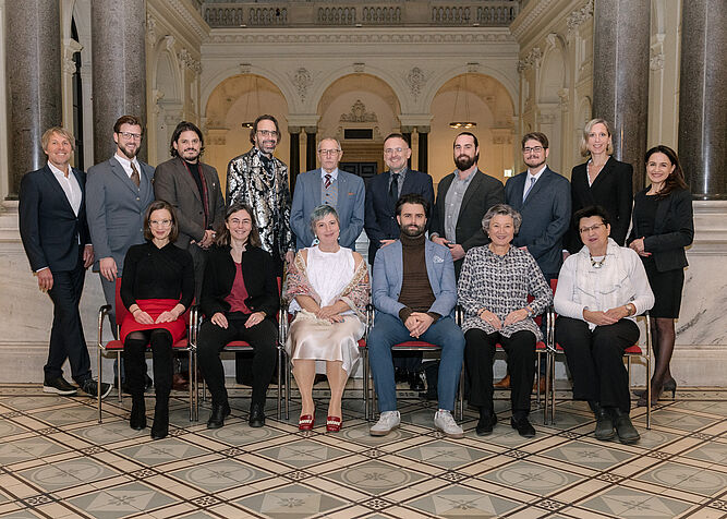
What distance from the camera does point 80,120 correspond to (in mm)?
14711

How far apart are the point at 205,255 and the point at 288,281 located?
0.85 metres

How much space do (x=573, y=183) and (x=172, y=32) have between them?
47.6ft

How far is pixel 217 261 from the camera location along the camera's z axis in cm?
545

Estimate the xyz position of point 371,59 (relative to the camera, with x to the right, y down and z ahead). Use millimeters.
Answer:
(227, -5955, 20953)

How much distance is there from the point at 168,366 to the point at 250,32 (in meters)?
17.4

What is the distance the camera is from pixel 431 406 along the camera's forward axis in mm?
5805

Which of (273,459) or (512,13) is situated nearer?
(273,459)

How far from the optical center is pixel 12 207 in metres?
6.99

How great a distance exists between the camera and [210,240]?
5.78 meters

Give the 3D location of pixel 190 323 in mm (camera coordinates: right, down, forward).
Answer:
(-1315, 484, 5340)

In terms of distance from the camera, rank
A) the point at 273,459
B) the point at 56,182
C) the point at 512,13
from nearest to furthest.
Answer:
the point at 273,459 → the point at 56,182 → the point at 512,13

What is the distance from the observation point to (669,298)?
5715mm

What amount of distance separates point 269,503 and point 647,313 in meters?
3.14

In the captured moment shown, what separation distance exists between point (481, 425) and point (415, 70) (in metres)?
17.3

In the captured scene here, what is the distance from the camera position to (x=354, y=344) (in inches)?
207

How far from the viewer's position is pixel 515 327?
5.19 m

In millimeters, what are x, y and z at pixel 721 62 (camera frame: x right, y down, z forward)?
(3659, -2014, 7203)

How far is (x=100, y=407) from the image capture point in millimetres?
5277

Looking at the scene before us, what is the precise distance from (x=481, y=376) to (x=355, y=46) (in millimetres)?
17402

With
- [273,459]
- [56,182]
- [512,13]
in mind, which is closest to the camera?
[273,459]

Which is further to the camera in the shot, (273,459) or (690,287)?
(690,287)

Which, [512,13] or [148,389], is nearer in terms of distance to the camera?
[148,389]
